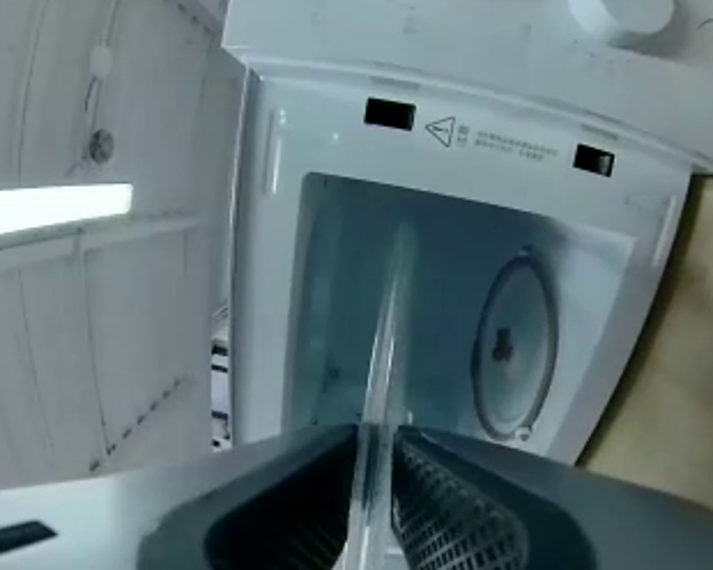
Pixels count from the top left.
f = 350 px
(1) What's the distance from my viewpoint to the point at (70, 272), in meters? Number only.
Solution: 1.97
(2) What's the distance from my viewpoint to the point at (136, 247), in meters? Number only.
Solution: 2.64
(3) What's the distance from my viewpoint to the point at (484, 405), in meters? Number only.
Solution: 0.34
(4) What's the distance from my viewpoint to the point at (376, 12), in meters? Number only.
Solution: 0.10
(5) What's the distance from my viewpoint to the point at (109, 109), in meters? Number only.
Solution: 1.95
